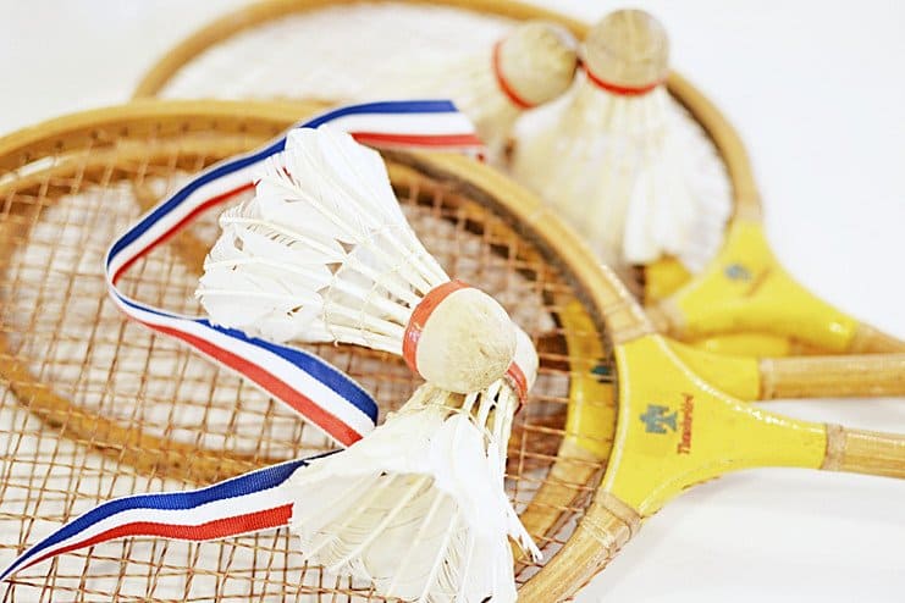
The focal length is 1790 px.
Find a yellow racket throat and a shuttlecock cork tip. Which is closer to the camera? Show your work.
Yellow racket throat: pixel (754, 299), depth ~ 58.0 cm
Shuttlecock cork tip: pixel (465, 342), depth ~ 46.6 cm
Compare the depths: 46.6 < 58.0
Closer: shuttlecock cork tip
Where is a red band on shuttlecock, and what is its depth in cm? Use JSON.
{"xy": [423, 319], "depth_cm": 47.2}
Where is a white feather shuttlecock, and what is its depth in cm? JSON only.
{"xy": [348, 267], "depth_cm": 48.6}
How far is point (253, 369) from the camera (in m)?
0.51
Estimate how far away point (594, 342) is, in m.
0.55
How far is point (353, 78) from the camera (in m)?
0.69
